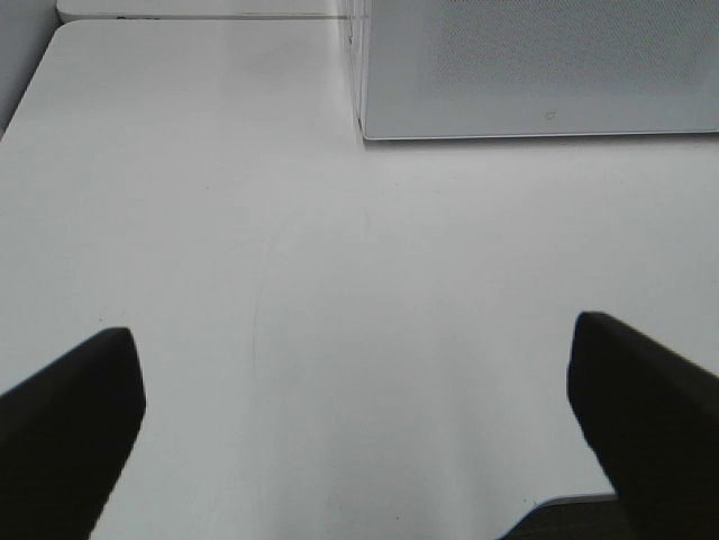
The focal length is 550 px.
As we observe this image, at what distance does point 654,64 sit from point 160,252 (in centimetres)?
45.0

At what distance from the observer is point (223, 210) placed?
1.583 feet

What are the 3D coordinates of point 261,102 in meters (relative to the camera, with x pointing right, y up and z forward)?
(-0.101, 0.149, 0.583)

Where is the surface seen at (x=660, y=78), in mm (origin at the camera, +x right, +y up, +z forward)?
(269, 149, 499)

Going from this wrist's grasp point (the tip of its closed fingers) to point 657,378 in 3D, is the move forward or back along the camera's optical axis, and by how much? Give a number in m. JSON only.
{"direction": "back", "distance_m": 0.029}

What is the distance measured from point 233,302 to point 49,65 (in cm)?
38.9

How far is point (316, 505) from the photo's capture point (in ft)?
1.095

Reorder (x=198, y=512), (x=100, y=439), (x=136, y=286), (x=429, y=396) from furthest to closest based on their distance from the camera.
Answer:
(x=136, y=286)
(x=429, y=396)
(x=198, y=512)
(x=100, y=439)

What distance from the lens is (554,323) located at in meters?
0.421

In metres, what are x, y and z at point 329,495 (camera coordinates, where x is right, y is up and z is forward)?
(-0.017, -0.151, 0.338)

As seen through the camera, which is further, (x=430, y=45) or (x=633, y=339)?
(x=430, y=45)

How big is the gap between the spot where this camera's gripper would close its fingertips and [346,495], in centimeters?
24.8

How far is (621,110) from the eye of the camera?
20.61 inches

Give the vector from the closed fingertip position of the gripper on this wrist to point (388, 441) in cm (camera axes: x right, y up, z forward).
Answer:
(2.0, -9.5, 23.9)

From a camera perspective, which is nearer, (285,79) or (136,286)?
(136,286)

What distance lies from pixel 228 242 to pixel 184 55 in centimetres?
28.8

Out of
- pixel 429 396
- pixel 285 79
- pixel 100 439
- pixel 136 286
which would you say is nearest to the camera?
pixel 100 439

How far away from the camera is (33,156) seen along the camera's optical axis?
0.519 meters

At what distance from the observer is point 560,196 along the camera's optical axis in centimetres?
50.8

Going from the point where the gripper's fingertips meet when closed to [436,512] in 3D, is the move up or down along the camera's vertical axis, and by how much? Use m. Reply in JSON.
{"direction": "down", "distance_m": 0.128}

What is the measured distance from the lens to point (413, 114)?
504mm

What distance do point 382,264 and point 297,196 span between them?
10.6 cm

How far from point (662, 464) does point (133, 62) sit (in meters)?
0.652

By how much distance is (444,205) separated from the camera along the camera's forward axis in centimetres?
49.6

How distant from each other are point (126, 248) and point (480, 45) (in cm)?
33.3

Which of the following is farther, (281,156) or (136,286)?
(281,156)

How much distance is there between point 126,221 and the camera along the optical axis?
472mm
